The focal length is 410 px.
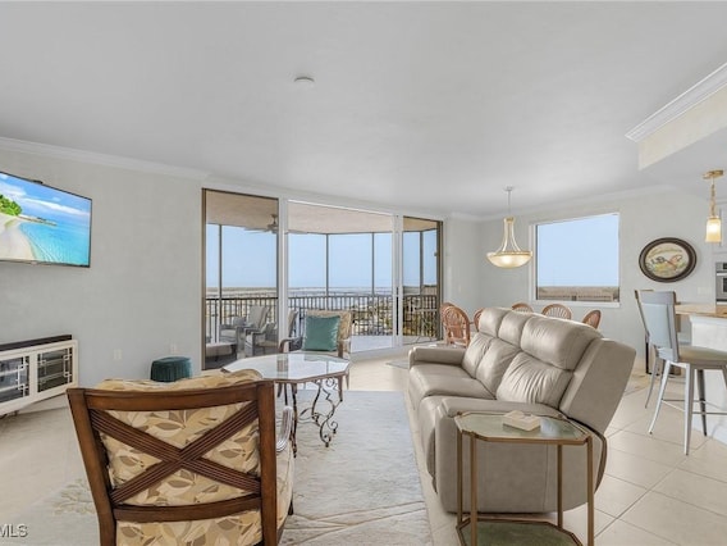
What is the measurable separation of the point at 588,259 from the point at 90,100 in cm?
730

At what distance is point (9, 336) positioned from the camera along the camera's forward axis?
3.69 metres

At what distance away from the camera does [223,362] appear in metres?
5.40

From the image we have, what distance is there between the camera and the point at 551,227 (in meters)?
7.62

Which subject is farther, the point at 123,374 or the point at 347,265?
the point at 347,265

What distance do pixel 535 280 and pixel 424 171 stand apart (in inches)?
153

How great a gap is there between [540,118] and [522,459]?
2593mm

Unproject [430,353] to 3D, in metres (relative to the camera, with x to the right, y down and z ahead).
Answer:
(0.67, 0.80, 4.10)

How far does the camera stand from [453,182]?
5.54m

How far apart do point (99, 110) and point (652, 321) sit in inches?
192

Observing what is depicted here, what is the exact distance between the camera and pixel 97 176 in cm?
421

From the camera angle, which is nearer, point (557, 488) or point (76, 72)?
point (557, 488)

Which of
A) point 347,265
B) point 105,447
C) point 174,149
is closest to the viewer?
point 105,447

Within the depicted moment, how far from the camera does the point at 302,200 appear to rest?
6.04m

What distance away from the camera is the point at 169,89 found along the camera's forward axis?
2782 millimetres

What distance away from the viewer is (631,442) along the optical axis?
3.34 metres

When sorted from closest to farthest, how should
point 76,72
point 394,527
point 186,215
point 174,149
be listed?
1. point 394,527
2. point 76,72
3. point 174,149
4. point 186,215

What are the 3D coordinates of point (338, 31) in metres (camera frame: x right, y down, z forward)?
(-0.13, -1.28, 2.16)

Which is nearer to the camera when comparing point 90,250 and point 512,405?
point 512,405

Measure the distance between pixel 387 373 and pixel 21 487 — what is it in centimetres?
406

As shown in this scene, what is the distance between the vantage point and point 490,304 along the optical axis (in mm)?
8403

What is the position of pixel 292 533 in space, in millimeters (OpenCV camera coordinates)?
(-360, 1314, 2044)

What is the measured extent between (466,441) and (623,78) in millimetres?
2501
